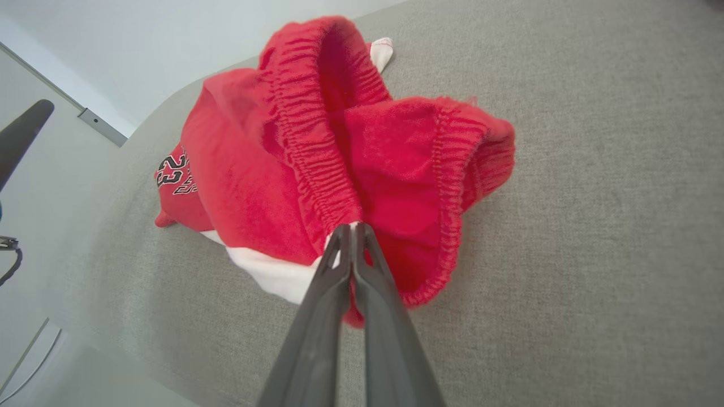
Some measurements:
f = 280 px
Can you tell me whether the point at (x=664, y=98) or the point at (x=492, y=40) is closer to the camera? the point at (x=664, y=98)
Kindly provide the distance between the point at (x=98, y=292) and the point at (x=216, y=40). around 25 inches
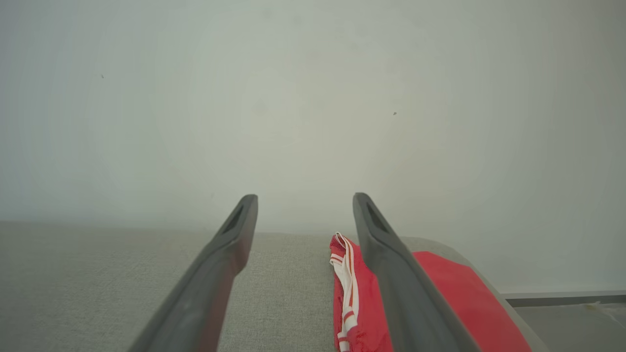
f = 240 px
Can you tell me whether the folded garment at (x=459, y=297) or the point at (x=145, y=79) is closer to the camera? the folded garment at (x=459, y=297)
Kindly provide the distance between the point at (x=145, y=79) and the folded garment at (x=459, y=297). around 24 inches
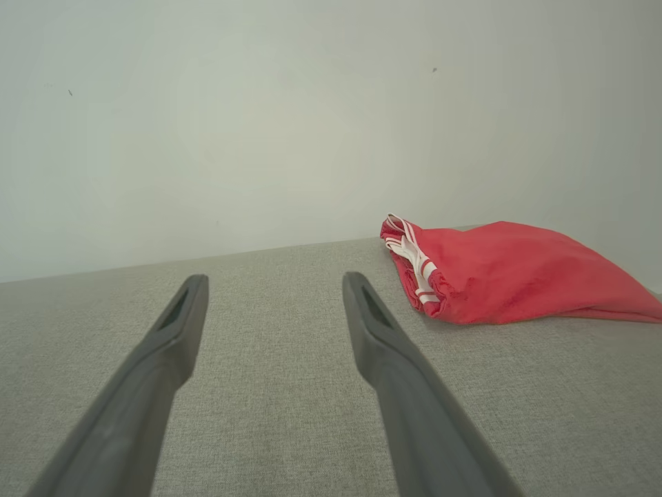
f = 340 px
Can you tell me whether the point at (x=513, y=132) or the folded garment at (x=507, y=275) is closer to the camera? the folded garment at (x=507, y=275)
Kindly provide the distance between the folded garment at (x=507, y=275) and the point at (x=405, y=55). around 16 inches
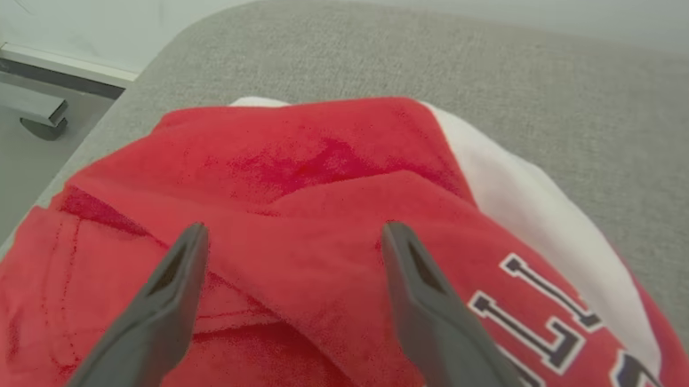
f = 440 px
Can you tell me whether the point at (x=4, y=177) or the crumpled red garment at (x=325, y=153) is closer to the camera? the crumpled red garment at (x=325, y=153)
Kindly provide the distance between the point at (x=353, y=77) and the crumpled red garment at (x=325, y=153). around 4 inches
